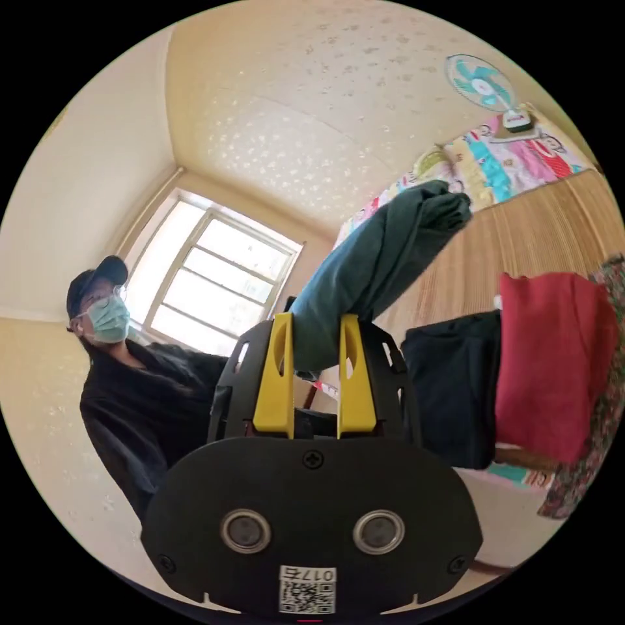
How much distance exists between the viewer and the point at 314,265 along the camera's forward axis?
2270 mm

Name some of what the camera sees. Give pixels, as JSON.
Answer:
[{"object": "black garment", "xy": [449, 384]}, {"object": "jeans", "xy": [384, 254]}, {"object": "wall fan", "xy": [482, 81]}, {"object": "patterned cloth", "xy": [599, 416]}]
